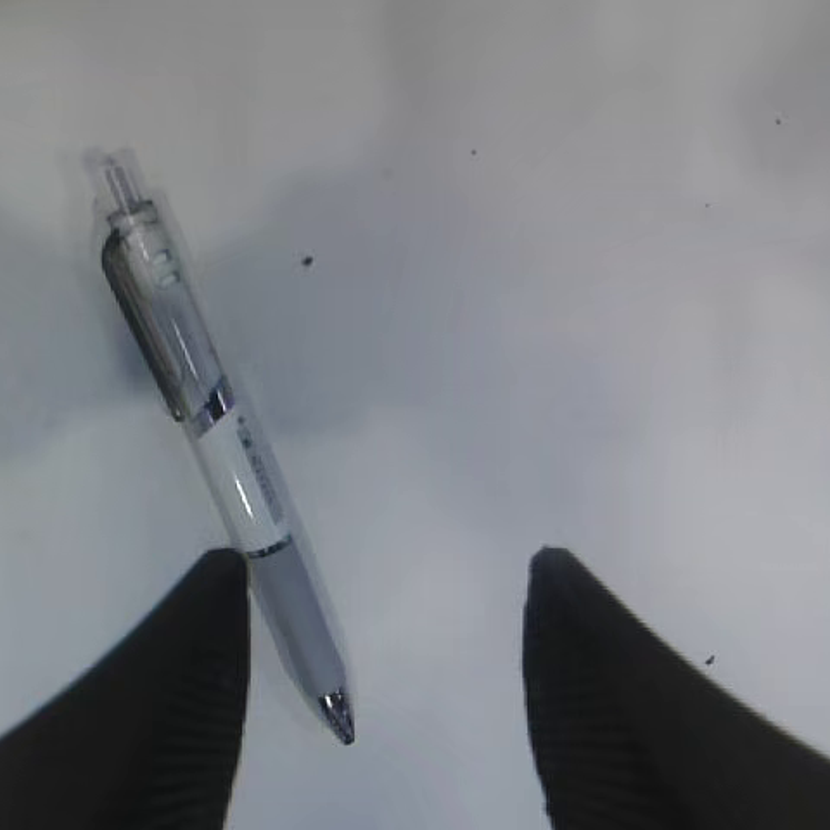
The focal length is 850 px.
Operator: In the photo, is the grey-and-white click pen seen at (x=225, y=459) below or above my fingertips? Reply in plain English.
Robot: The grey-and-white click pen seen at (x=225, y=459) appears above the fingertips in the photo.
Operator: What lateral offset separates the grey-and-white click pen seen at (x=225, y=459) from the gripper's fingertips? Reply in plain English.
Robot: The lateral move that lines the hand up with the grey-and-white click pen seen at (x=225, y=459) is 0.037 m left.
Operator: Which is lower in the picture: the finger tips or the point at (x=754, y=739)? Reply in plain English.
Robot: The point at (x=754, y=739) is lower in the picture.
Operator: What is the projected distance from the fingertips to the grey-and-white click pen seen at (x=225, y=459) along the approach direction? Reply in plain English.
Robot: Moving straight along its axis, the tool tip reaches the level of the grey-and-white click pen seen at (x=225, y=459) after 0.075 m.
